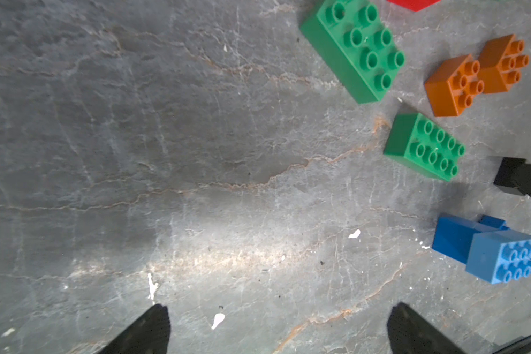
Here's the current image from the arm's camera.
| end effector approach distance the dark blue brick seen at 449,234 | 0.113 meters. |
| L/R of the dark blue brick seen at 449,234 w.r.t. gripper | Right. |
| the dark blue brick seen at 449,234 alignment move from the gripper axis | Right by 0.163 meters, down by 0.053 meters. |
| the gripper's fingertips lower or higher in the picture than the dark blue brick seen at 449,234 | Lower. |
